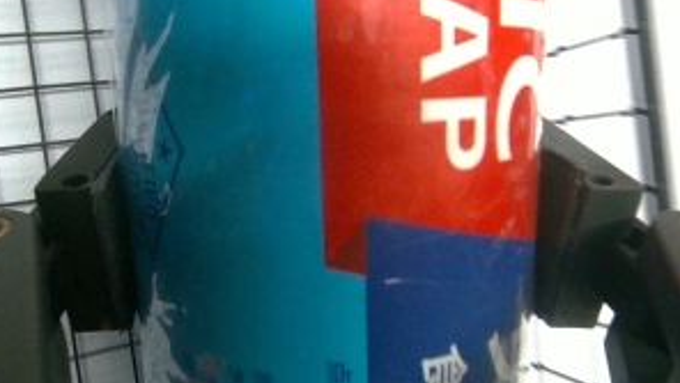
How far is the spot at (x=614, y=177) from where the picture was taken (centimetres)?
8.5
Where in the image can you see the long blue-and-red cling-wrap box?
(x=320, y=136)
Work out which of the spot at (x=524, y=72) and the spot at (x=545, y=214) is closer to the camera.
spot at (x=524, y=72)
